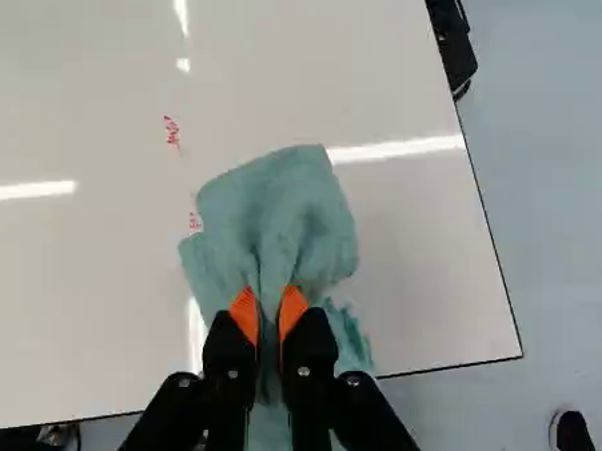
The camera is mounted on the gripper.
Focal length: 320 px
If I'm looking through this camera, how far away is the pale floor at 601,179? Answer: about 124.1 centimeters
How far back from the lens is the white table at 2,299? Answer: about 24.3 centimeters
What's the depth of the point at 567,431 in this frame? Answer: about 98.6 centimeters
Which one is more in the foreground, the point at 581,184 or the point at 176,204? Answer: the point at 176,204
